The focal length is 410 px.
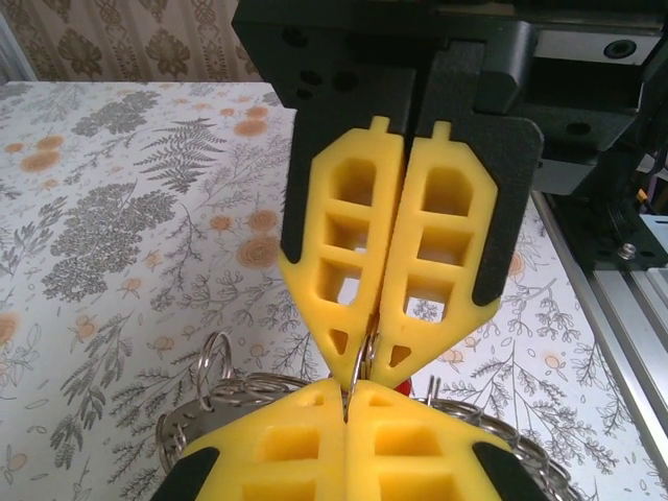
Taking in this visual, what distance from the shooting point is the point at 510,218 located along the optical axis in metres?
0.09

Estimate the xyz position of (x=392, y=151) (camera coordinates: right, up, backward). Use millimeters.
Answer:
(12, 22, -91)

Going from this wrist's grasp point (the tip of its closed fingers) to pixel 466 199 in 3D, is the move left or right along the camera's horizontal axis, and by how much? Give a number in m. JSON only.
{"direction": "right", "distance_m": 0.027}

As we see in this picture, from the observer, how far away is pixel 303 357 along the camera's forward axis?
27.9 cm

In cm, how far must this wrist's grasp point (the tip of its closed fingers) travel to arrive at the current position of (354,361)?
0.9

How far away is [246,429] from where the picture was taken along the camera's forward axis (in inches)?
2.73

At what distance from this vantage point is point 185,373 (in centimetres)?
27.2

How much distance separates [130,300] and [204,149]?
218mm

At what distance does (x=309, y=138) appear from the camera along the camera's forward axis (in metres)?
0.10

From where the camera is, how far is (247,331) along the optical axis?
0.29 meters

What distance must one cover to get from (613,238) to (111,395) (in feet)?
1.33

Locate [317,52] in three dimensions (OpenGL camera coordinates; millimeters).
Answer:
(-5, 50, -101)

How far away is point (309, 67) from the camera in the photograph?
10.7 centimetres

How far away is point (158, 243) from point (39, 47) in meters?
0.52

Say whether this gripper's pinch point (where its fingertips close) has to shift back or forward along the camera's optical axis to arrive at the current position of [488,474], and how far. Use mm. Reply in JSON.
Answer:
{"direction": "back", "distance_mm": 37}

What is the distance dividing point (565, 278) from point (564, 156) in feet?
0.79

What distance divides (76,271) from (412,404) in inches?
13.74

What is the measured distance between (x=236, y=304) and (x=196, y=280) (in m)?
0.04

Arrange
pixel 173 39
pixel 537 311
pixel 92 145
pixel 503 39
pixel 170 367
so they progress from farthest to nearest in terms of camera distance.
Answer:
1. pixel 173 39
2. pixel 92 145
3. pixel 537 311
4. pixel 170 367
5. pixel 503 39

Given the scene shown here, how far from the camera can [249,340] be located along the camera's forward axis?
289mm

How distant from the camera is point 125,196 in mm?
408

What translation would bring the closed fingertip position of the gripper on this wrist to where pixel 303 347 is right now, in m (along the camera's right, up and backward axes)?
(-0.026, -0.033, -0.192)

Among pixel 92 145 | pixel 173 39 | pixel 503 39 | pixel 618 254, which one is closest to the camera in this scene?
pixel 503 39

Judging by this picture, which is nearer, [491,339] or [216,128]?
[491,339]

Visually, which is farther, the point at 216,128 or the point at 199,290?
the point at 216,128

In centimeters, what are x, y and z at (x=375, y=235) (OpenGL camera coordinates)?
(0.9, 0.4, -9.4)

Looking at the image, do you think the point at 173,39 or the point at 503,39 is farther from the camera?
the point at 173,39
